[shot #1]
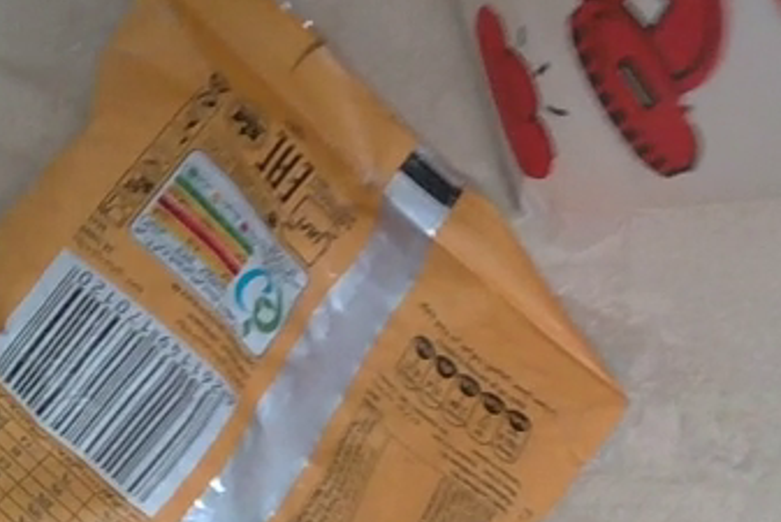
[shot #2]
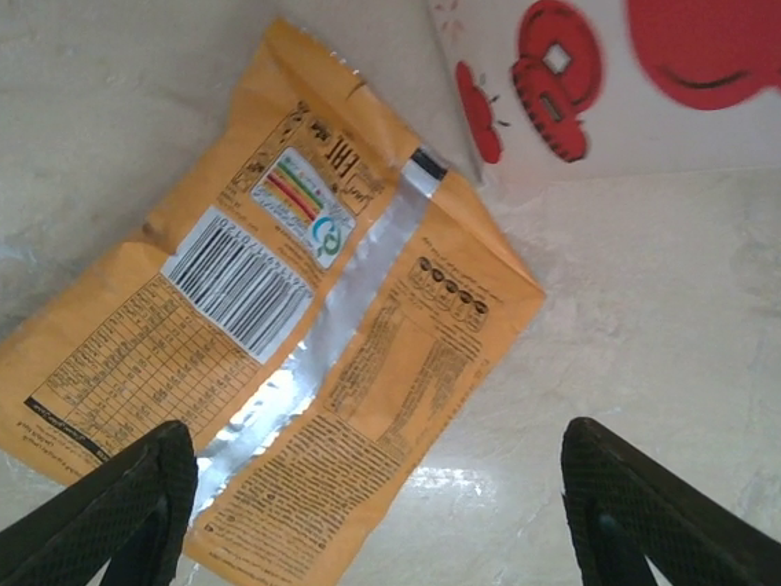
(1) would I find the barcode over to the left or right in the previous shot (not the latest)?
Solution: left
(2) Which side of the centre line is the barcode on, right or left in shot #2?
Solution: left
